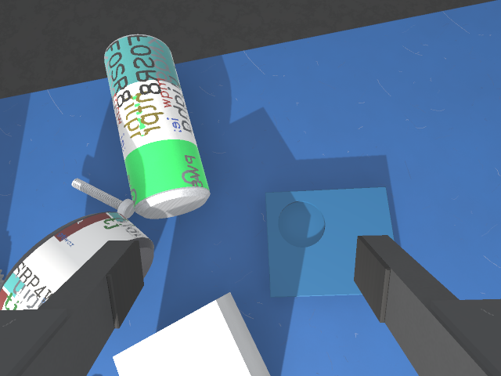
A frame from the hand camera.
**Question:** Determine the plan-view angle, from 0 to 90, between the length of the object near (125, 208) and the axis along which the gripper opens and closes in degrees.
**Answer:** 27°

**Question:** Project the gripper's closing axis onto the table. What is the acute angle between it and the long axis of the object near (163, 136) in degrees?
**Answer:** 74°

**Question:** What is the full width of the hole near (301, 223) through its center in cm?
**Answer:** 3.4 cm

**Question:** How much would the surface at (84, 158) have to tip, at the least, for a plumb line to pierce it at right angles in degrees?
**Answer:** 0°

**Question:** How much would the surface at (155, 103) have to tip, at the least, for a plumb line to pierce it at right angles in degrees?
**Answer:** 22°

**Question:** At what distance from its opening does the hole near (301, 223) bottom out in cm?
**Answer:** 0.3 cm

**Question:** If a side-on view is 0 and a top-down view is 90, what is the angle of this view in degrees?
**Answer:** 74°

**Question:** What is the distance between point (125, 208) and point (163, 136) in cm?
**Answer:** 6.7 cm

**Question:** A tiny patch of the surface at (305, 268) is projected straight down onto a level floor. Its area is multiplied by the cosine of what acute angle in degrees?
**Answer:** 0°

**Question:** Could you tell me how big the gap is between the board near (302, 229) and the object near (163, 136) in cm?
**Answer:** 4.1 cm

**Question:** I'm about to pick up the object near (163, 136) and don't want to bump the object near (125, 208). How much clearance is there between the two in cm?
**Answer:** 1.2 cm

